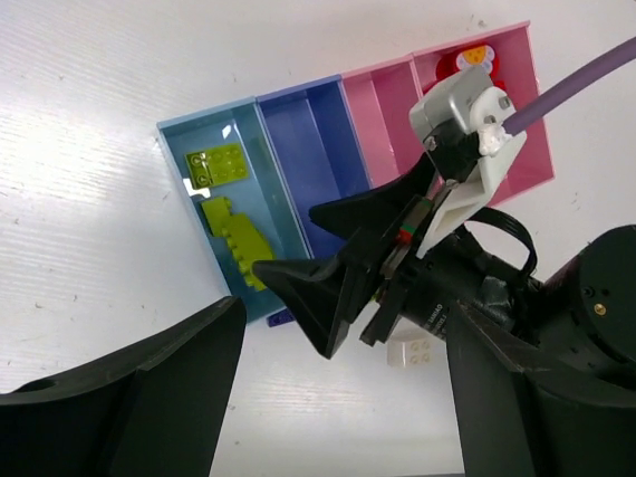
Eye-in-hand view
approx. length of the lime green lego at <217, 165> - 2 inches
